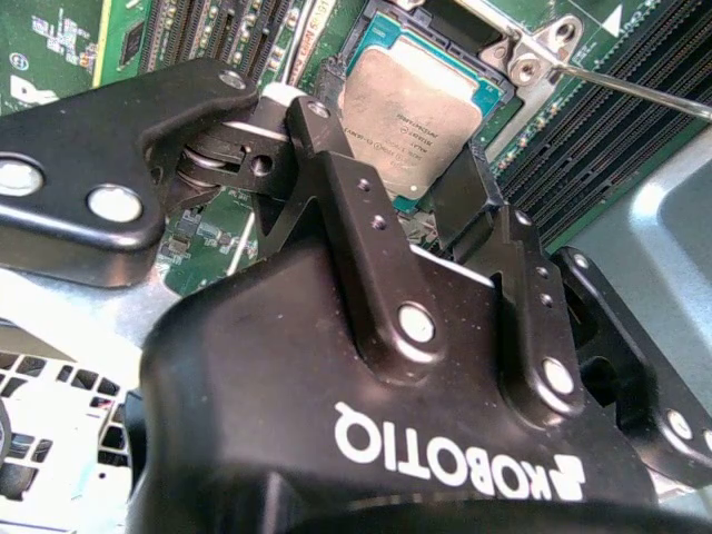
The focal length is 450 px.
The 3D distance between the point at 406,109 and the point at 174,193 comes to 7.2 cm.
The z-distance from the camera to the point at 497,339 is 7.8 cm.
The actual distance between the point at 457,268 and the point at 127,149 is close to 6.1 cm.
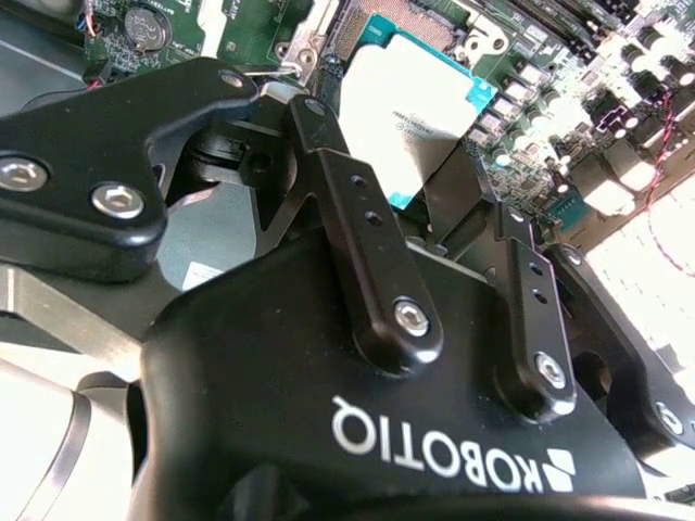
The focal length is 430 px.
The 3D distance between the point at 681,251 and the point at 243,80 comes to 23.3 cm.
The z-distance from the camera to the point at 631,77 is 22.3 cm.
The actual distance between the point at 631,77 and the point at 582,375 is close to 19.7 cm.
